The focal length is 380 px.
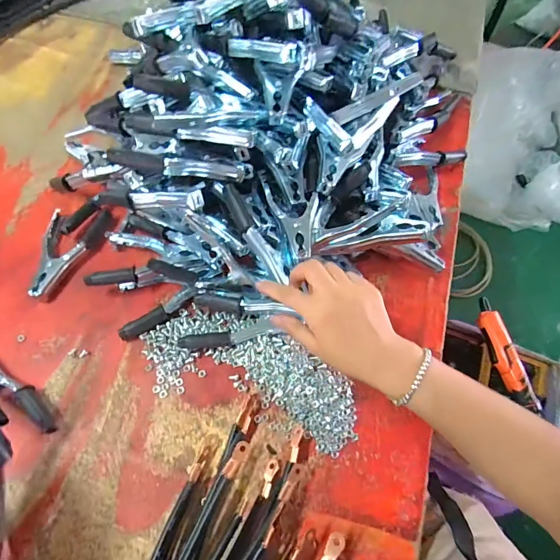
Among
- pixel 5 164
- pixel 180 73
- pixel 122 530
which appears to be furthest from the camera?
pixel 5 164

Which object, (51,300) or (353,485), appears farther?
(51,300)

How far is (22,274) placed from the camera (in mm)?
512

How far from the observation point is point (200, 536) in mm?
366

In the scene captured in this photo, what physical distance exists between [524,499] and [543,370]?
19.82 inches

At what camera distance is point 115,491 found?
39.2 centimetres

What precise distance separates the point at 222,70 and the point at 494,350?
66.4 cm

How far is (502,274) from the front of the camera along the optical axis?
1.482 meters

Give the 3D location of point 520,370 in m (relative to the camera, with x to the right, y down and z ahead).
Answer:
(0.434, 0.163, 0.678)

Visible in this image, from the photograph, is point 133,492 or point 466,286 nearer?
point 133,492

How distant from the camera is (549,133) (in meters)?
1.557

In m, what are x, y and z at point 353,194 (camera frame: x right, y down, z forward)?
(0.094, -0.109, 0.477)

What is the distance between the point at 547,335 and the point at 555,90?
866 millimetres

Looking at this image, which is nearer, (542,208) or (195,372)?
(195,372)

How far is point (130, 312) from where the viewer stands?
482mm

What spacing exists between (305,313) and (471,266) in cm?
132.4

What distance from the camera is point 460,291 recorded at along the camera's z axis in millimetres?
1431

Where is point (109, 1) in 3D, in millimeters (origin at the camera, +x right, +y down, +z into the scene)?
(-385, -629, 847)

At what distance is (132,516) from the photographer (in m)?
0.383

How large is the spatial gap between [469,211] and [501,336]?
96.6 centimetres

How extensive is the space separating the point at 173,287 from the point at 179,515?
0.261 m

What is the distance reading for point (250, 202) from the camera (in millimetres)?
458

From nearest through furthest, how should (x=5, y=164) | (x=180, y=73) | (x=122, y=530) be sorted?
1. (x=122, y=530)
2. (x=180, y=73)
3. (x=5, y=164)
